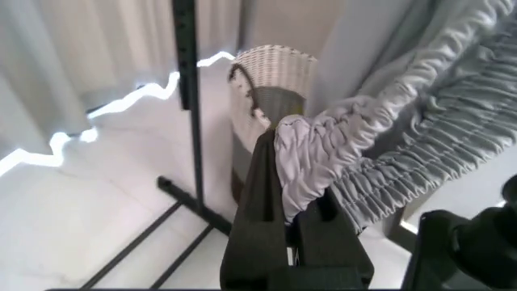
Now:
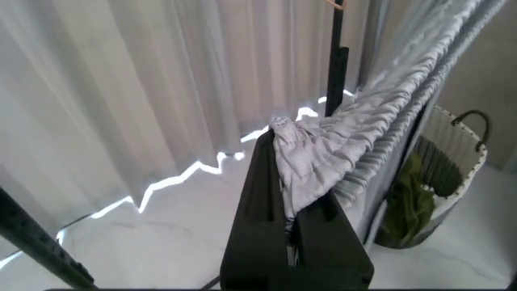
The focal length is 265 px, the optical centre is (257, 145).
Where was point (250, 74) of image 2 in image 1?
[86, 19]
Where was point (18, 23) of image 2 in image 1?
out of view
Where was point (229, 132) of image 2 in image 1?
[64, 105]
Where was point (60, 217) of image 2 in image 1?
out of view
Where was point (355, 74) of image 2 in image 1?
[234, 34]
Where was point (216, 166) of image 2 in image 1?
[50, 152]
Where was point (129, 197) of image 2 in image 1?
out of view
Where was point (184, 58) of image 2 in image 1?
out of view
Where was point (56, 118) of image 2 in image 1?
out of view
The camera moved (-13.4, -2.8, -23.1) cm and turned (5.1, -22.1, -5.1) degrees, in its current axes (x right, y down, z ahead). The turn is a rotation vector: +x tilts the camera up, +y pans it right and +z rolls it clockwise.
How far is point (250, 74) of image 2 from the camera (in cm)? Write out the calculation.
In image 1: (86, 19)
Lens distortion: small
Without the rotation = (86, 19) rotated by (-5.1, 22.1, 5.1) degrees = (218, 54)
Disparity in x = 218 - 250 = -32 px
Pixels from centre = 218 - 257 = -39 px
Depth = (focal length · move right - pixels from centre · move ahead) / disparity = (265 · (-13.4) - (-39) · (-23.1)) / (-32) = (-3551 - 900.9) / (-32) = -4451.9 / (-32) = 139.1 cm
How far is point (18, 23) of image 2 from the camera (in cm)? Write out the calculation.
In image 1: out of view, so can't triangulate
Depth ≈ 76.6 cm
